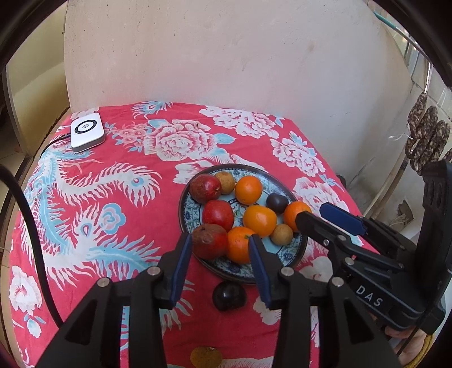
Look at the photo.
The distance from the wrinkled brown-red fruit at [204, 189] to the small tan round fruit at [281, 235] is 9cm.
The estimated width of the wrinkled brown-red fruit at [204, 189] is 3cm.
Seen from the camera, the small tan round fruit at [281, 235] lies at a depth of 16cm.
